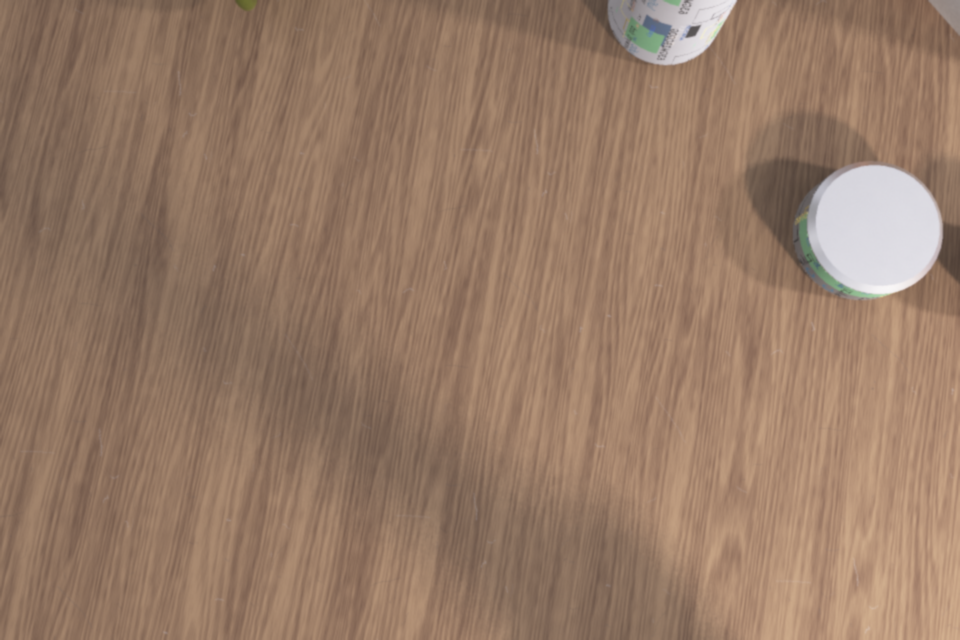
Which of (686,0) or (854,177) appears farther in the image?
(854,177)

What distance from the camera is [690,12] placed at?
54.1 centimetres

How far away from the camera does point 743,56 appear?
62.4 centimetres

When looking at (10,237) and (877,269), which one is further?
(10,237)

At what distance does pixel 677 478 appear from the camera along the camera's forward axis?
587 mm

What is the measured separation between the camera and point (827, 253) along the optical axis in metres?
0.57

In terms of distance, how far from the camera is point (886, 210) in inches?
22.62

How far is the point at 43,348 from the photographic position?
1.958 ft

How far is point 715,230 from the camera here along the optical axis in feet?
2.00

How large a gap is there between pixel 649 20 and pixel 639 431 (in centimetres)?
25.7

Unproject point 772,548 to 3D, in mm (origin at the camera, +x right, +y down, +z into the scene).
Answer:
(185, 144, 582)

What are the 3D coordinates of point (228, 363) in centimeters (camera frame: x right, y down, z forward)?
(-16.3, 2.8, 59.6)

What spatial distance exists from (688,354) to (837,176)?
145 mm

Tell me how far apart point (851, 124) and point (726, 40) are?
10.1 centimetres

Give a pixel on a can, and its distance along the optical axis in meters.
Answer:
[867, 231], 0.573 meters

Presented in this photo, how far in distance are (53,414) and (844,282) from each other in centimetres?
50.7

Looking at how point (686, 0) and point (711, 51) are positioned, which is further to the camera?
point (711, 51)

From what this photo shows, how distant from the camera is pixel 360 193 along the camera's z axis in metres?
0.61
